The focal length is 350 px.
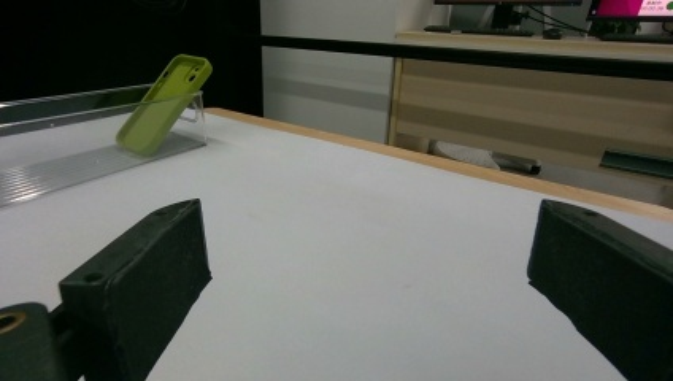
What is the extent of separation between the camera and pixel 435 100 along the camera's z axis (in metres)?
1.43

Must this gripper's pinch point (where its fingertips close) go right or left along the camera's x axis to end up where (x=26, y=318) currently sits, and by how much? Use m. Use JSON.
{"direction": "left", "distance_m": 0.059}

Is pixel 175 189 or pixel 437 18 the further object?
pixel 437 18

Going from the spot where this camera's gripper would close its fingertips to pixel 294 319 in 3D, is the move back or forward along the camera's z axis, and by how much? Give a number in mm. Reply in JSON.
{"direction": "forward", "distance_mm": 96}

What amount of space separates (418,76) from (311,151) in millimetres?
1109

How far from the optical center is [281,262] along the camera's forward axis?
0.26 metres

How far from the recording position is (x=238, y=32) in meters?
1.46

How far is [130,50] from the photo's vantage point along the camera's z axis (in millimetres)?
1112

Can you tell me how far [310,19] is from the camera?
154.5 centimetres

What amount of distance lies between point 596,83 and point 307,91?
1.17m

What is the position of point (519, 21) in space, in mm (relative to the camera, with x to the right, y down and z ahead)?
(909, -834, 1692)

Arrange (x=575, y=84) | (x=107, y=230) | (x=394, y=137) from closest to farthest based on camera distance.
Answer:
(x=107, y=230) < (x=575, y=84) < (x=394, y=137)

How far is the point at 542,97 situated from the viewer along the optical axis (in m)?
1.21

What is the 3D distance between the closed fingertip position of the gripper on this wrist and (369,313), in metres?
0.12

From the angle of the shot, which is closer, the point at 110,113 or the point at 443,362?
the point at 443,362

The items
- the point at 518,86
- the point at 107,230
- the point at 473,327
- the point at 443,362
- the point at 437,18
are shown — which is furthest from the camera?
the point at 437,18

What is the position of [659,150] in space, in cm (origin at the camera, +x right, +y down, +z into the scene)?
(102.3, -12.7, 108.4)

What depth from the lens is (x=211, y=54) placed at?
1.39 meters

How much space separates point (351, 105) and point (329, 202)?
4.394 feet

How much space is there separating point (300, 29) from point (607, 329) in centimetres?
171.5

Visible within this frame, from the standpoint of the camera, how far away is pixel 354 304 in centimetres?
22.2

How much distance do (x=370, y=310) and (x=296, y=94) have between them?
1662 millimetres

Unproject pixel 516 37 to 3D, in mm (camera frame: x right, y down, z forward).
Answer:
(674, -570, 1279)

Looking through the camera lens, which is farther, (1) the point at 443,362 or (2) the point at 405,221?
(2) the point at 405,221

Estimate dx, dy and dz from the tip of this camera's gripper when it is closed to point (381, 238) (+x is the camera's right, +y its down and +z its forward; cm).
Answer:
(2.9, 3.4, 17.7)

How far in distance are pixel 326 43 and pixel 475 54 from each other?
52.1cm

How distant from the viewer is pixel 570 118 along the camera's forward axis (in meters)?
1.19
